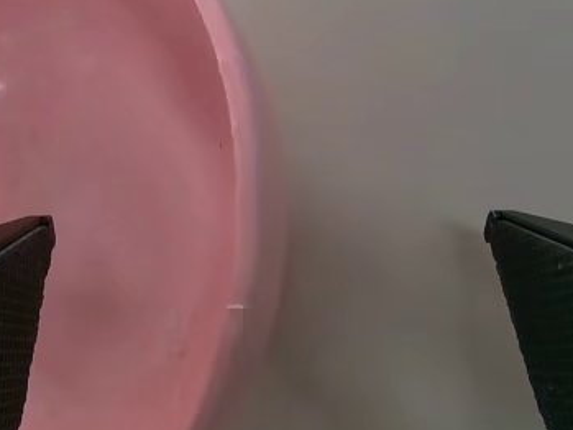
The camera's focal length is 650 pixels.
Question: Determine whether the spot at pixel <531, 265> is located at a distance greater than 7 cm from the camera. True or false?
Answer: true

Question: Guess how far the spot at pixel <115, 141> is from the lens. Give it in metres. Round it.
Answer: Somewhere near 0.15 m.

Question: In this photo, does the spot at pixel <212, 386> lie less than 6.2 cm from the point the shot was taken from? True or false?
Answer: false

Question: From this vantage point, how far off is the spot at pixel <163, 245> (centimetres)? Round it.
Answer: Roughly 14 cm.

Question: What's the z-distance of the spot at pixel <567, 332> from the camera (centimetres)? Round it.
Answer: I'd say 9 cm.

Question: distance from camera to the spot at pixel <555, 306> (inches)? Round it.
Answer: Looks like 3 in.

